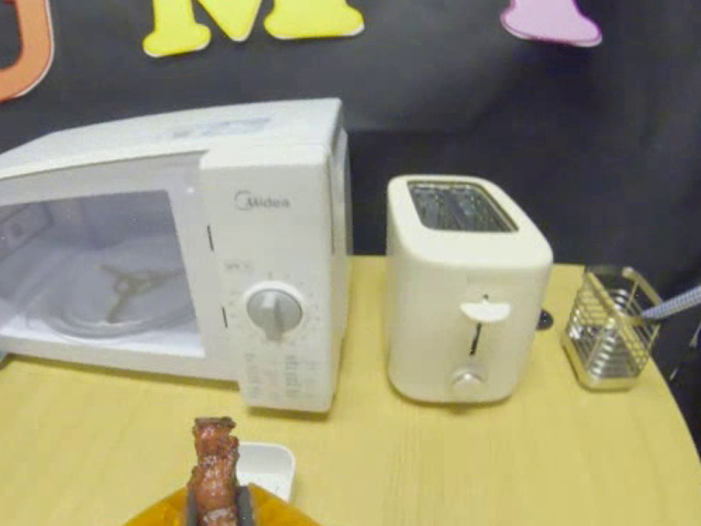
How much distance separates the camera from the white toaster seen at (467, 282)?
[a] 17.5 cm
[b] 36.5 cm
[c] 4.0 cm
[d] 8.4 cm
b
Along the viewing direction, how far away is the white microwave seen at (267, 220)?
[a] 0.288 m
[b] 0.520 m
a
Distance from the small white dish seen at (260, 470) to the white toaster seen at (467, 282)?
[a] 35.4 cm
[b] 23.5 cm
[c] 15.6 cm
b
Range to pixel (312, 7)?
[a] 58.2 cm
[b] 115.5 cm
a
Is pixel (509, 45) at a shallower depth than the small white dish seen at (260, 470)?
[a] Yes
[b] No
b
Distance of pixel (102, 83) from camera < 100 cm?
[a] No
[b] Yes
b
